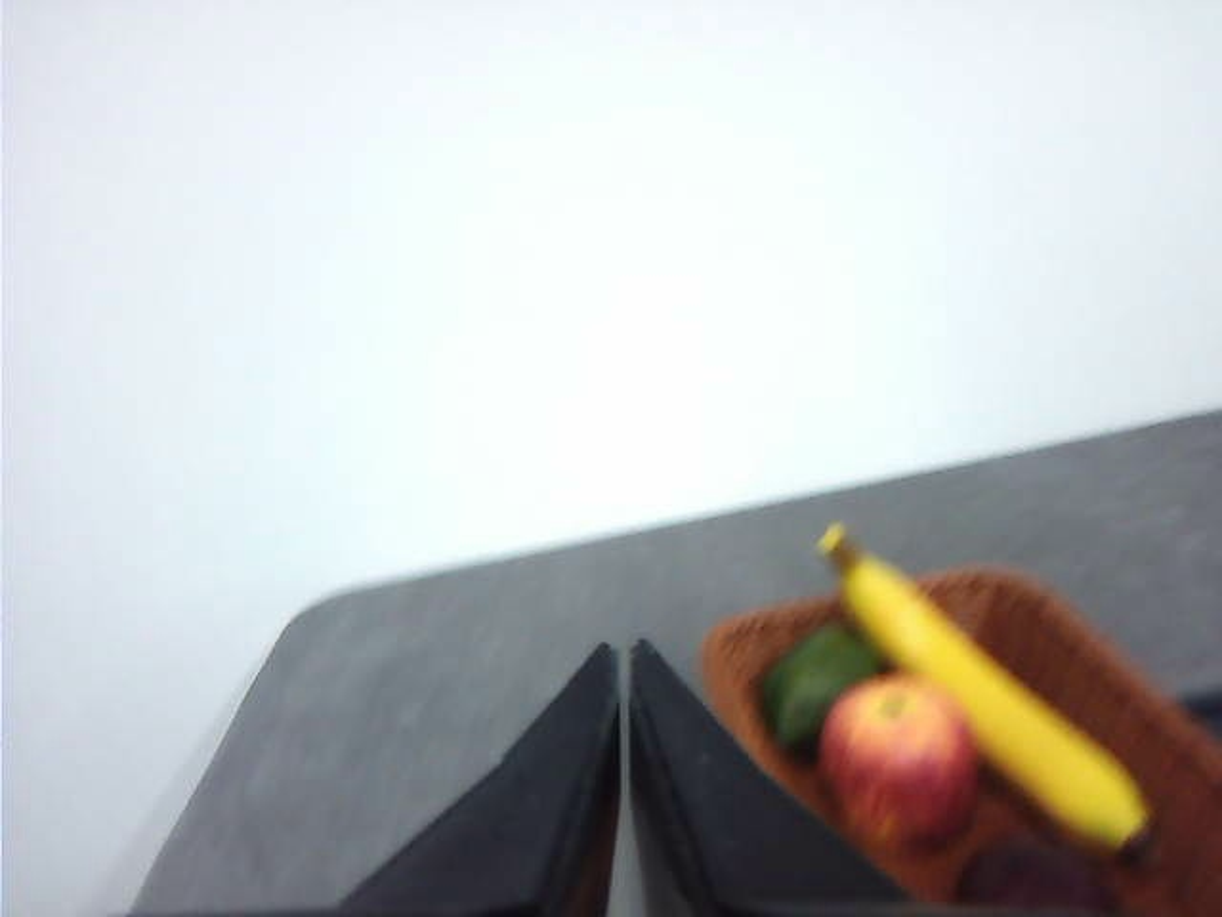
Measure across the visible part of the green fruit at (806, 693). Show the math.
Physical size ≈ 7.2 cm
Endpoints: (773, 735), (856, 632)
Size in pixels = √((856 − 773)² + (735 − 632)²) = 132 px
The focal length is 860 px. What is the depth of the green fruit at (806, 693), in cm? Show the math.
Depth = focal length × physical size / size in pixels = 860 × 7.2 / 132 = 46.9 cm
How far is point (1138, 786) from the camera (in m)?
0.379
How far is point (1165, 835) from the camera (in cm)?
35.9
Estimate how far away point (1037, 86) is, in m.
0.676
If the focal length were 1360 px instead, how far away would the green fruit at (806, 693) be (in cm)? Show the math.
Depth = focal length × physical size / size in pixels = 1360 × 7.2 / 132 = 74.2 cm
